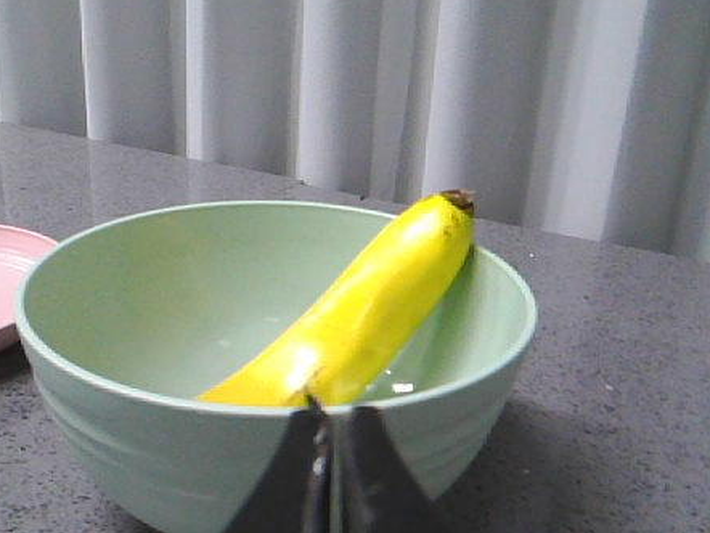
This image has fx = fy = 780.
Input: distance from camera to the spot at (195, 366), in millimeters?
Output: 379
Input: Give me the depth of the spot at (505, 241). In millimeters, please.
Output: 657
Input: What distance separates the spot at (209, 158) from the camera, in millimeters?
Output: 833
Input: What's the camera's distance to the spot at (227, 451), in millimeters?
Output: 233
